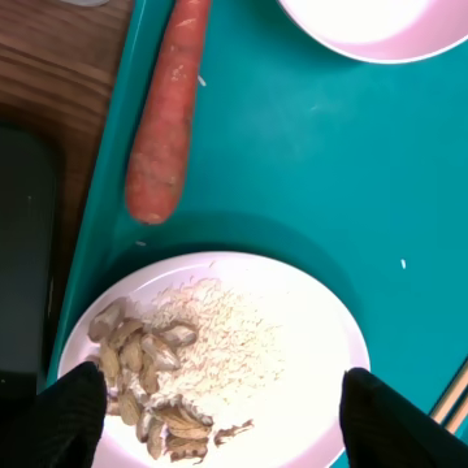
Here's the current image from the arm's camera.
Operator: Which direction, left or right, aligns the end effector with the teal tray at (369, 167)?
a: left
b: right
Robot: b: right
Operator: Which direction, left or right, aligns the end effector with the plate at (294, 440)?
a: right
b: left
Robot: a: right
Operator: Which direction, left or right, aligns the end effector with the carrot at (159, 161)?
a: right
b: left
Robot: b: left
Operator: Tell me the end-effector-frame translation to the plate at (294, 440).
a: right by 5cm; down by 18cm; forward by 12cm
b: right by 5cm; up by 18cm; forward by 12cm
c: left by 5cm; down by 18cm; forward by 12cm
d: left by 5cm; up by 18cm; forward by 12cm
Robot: a: right by 5cm; down by 18cm; forward by 12cm
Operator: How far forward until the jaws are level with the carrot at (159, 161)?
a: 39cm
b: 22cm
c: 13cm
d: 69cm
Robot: c: 13cm
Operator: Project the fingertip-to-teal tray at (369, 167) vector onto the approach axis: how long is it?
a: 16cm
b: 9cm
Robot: a: 16cm
